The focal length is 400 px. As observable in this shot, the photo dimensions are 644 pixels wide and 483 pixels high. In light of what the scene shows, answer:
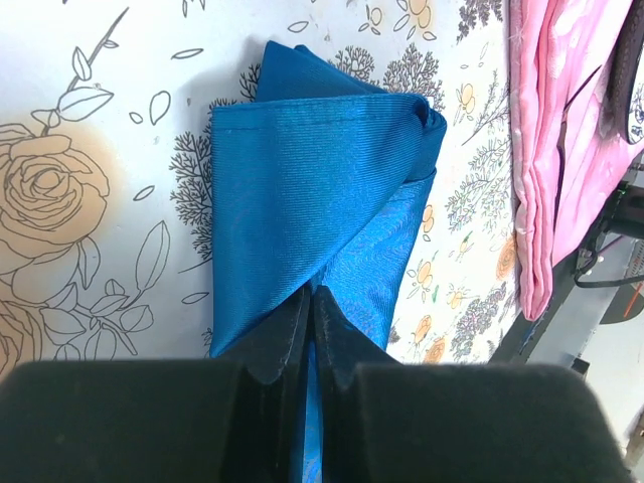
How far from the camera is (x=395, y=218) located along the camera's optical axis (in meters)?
0.152

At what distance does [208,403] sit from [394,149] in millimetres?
101

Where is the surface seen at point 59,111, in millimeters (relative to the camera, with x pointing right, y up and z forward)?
(-55, 29, 84)

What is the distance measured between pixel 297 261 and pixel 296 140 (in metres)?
0.033

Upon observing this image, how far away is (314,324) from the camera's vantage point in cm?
10.4

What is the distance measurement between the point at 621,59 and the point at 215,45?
333 millimetres

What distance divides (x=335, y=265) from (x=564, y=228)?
32.4 centimetres

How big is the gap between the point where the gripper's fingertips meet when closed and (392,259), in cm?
3.9

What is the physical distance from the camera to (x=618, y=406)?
168.9cm

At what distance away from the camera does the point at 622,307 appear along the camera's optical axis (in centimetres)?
105.1

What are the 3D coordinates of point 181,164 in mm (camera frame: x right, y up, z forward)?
(-36, 22, 106)

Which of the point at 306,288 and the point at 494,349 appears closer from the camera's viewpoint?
the point at 306,288

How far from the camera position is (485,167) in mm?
231

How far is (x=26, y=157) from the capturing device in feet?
0.272

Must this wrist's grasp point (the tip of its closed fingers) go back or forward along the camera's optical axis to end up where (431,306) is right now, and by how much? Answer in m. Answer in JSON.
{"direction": "forward", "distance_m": 0.094}

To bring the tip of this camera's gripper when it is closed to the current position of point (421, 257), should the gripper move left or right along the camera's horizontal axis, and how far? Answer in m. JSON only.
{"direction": "right", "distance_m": 0.059}

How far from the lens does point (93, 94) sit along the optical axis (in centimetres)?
8.7

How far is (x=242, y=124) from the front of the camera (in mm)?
99

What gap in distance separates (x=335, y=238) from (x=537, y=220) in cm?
23.8

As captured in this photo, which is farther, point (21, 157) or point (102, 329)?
point (102, 329)

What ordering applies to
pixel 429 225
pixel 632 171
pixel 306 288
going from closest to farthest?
pixel 306 288
pixel 429 225
pixel 632 171

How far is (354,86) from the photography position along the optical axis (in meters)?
0.111

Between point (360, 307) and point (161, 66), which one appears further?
point (360, 307)

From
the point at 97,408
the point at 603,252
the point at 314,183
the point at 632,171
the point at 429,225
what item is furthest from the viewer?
the point at 603,252

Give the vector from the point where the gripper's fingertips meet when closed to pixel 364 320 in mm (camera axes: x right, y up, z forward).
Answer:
(23, -14, 21)

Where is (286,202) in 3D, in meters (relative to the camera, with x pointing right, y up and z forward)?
(-0.007, 0.011, 0.106)

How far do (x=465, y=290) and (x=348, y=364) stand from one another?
0.220m
